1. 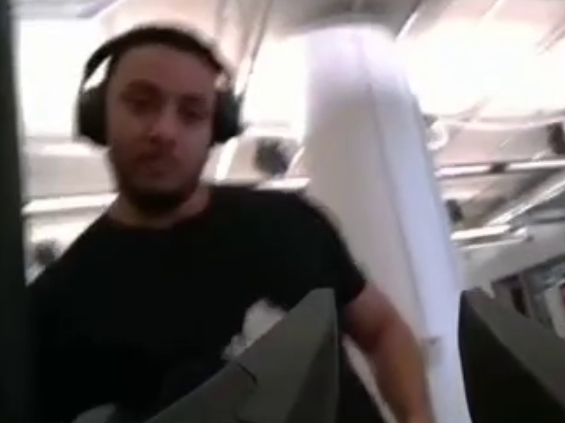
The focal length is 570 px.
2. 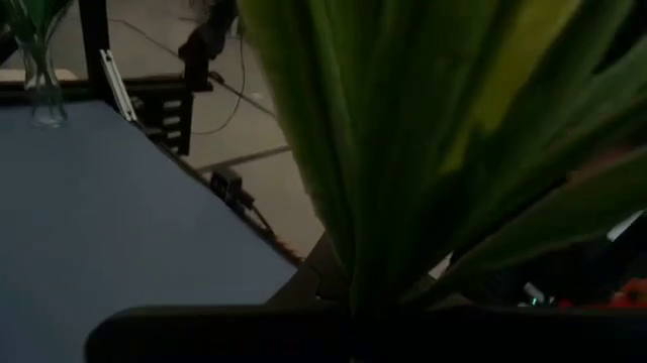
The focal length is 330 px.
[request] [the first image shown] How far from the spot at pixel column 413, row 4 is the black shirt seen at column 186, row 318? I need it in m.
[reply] A straight line from the black shirt seen at column 186, row 318 to the spot at pixel column 413, row 4 would be 2.6m long.
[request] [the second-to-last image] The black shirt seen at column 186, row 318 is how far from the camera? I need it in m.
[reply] The distance between the lens and the black shirt seen at column 186, row 318 is 0.7m.
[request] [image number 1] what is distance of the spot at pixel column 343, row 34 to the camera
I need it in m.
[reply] The spot at pixel column 343, row 34 appears at a camera distance of 3.0m.
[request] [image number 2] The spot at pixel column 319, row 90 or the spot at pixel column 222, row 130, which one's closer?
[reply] Comparing the spot at pixel column 222, row 130 and the spot at pixel column 319, row 90, the smaller distance from the camera belongs to the spot at pixel column 319, row 90.
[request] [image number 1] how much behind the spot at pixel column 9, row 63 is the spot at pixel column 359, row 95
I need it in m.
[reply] The spot at pixel column 359, row 95 is more remote from the camera than the spot at pixel column 9, row 63 by 2.6m.
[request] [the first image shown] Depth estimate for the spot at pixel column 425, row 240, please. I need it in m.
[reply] The estimated depth of the spot at pixel column 425, row 240 from the camera is 2.7m.
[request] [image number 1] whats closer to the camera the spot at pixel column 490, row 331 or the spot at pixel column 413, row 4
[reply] Of the spot at pixel column 490, row 331 and the spot at pixel column 413, row 4, the one in front from the camera's view is the spot at pixel column 490, row 331.
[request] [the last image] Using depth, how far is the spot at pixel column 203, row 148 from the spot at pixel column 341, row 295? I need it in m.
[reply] From the spot at pixel column 203, row 148 to the spot at pixel column 341, row 295 it is 2.4m.
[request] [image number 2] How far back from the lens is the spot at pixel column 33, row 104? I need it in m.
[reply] The distance from the camera to the spot at pixel column 33, row 104 is 0.6m.
